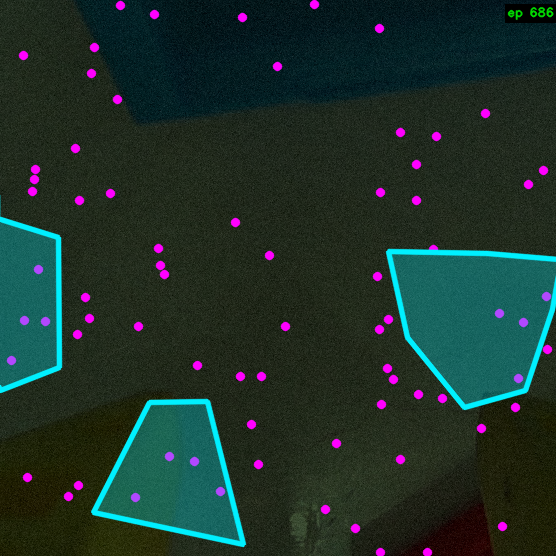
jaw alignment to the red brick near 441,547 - right: 4 cm, then down: 13 cm
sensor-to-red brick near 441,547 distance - 22 cm
